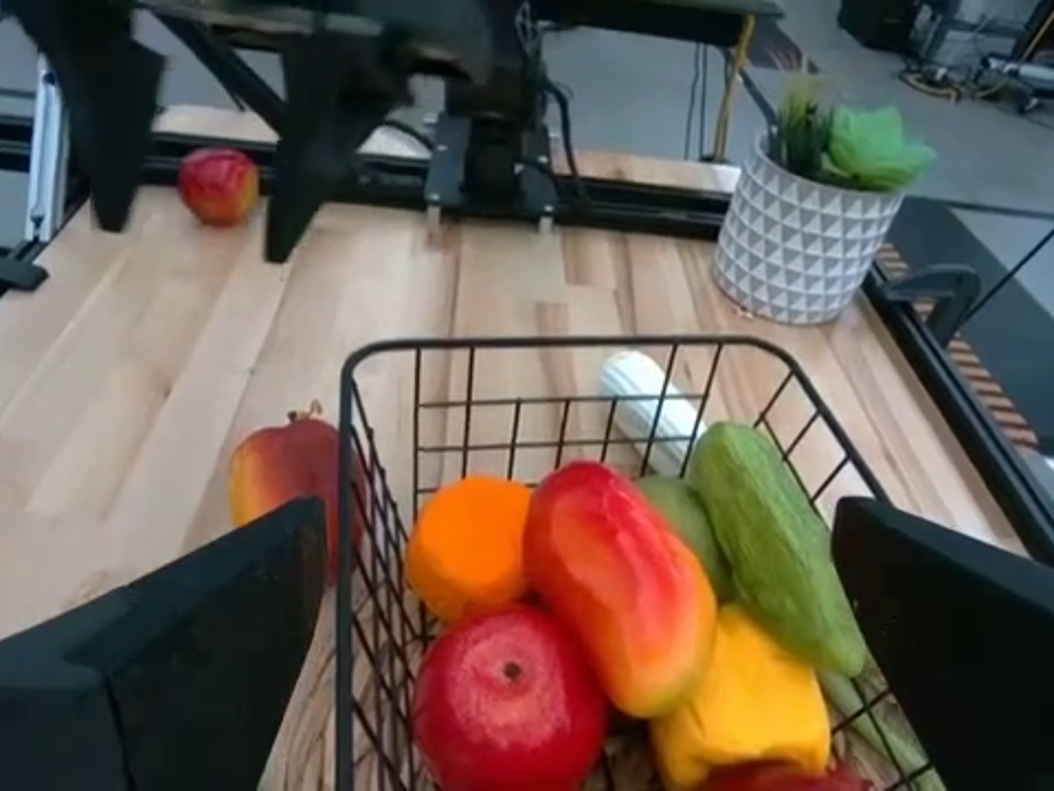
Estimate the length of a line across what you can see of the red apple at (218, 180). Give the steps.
True span: about 6.4 cm
Edge pixels: (218, 148), (218, 225)
Span in pixels = 225 - 148 = 77 px
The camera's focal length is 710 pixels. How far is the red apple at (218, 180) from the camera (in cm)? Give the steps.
Distance = focal length * true span / span in pixels = 710 * 6.4 / 77 = 59.0 cm
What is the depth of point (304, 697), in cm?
33.1
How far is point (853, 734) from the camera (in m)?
0.351
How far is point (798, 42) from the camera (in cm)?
465.6
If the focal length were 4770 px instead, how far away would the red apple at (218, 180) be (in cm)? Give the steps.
Distance = focal length * true span / span in pixels = 4770 * 6.4 / 77 = 396.5 cm
